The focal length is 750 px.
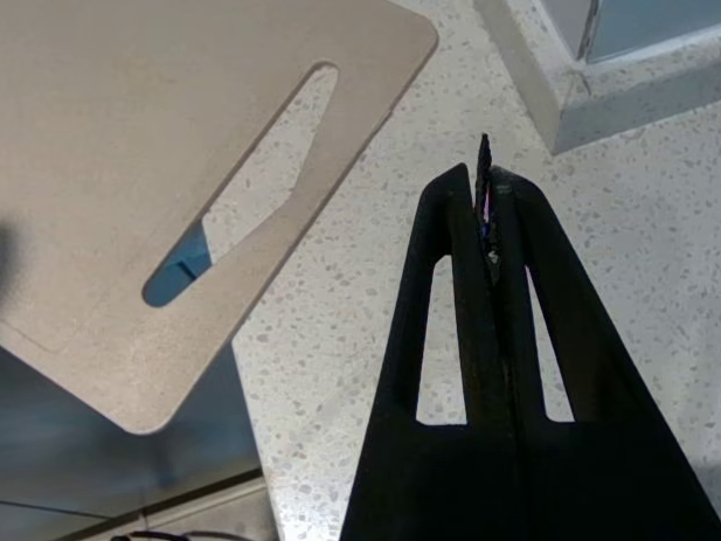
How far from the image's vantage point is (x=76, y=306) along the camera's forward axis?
349 millimetres

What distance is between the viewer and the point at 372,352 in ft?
1.091

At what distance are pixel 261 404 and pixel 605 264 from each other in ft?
0.537

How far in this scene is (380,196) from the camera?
356 millimetres

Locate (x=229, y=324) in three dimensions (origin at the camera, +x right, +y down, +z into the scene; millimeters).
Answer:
(-57, 23, 340)

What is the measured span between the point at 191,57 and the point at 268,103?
51 millimetres

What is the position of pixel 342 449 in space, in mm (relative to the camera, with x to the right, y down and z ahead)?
(-7, 74, 321)

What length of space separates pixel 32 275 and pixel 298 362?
0.131 m

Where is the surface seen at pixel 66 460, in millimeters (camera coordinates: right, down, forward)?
(-274, 177, 735)

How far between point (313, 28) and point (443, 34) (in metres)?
0.068

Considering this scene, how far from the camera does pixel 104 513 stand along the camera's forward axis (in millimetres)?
1062

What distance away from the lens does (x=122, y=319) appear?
0.346m

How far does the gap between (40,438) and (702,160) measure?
1.800ft

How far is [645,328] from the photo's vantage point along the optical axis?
321 mm

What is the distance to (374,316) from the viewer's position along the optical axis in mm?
337

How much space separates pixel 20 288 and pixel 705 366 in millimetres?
305

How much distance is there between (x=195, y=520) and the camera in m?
1.115

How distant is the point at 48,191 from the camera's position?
1.215ft
